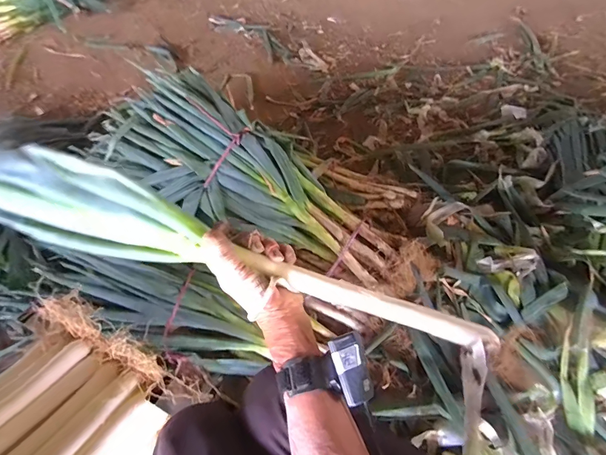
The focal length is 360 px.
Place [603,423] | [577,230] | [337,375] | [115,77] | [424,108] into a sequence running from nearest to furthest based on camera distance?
[337,375], [603,423], [577,230], [424,108], [115,77]

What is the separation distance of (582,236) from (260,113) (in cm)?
124.5

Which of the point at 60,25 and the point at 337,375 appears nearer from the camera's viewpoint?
the point at 337,375

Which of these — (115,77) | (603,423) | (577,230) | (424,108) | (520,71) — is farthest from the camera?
(115,77)

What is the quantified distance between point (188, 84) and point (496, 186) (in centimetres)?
97.0

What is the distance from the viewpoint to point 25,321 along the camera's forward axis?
0.625 meters

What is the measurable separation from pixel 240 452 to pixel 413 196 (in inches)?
31.71

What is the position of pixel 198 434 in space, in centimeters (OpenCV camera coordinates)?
(-10.8, 21.7, 39.5)

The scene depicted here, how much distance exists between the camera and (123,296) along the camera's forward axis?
935 millimetres

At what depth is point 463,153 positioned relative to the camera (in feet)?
4.350

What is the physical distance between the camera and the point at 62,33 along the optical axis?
2.119 metres

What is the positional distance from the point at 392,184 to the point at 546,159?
0.570 meters

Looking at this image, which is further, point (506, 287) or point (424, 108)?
point (424, 108)

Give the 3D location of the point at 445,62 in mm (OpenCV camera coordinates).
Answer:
(729, -842, 1782)

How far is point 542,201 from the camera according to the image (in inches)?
40.76

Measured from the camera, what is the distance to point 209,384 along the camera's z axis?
864 mm

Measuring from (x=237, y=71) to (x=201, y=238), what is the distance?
5.391 ft

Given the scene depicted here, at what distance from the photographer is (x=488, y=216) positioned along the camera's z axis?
978 millimetres

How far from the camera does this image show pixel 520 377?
2.421 feet

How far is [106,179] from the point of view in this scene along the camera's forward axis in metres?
0.419

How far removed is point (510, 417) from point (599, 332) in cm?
27.0

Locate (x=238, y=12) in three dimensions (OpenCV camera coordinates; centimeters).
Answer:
(-38.7, -132.4, 228.7)

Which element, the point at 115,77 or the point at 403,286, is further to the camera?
the point at 115,77
